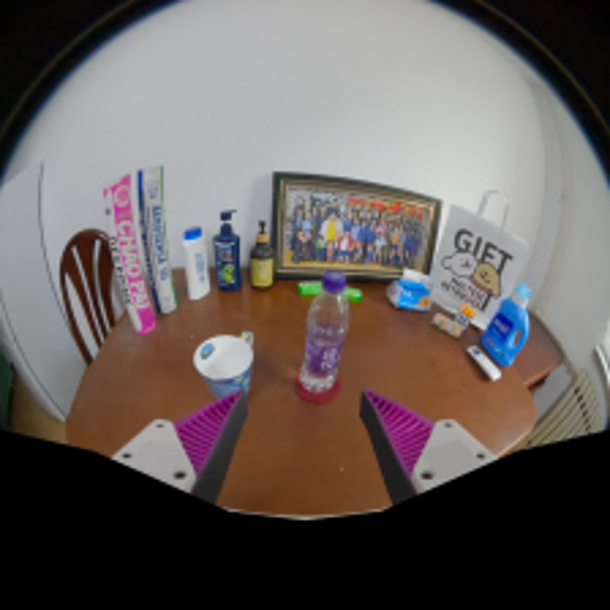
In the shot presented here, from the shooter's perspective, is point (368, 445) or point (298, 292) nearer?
point (368, 445)

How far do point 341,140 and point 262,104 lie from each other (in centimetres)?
28.2

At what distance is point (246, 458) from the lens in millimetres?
307

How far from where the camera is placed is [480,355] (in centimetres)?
52.2

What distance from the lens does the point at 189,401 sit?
0.375m

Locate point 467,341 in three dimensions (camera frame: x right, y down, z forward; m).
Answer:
(0.490, 0.116, 0.598)

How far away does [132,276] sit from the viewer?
0.416 metres

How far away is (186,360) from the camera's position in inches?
17.88

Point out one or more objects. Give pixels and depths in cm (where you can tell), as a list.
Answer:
- blue spray bottle (507, 328): 48.5 cm
- white gift bag (483, 268): 58.9 cm
- dark bottle (262, 260): 66.6 cm
- clear water bottle (325, 344)
- small white cup (224, 360): 38.7 cm
- wooden chair (85, 284)

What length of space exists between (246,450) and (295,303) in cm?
43.7

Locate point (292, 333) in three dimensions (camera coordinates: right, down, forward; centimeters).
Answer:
(-3.3, 7.2, 57.2)

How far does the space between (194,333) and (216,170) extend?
0.506 metres

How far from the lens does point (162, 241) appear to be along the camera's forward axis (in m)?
0.480

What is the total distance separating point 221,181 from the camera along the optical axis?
2.145 feet

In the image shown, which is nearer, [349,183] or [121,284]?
[121,284]

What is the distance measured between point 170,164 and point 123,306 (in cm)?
57.3

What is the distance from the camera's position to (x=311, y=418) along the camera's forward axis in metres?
0.387

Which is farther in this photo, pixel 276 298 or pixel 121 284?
pixel 276 298
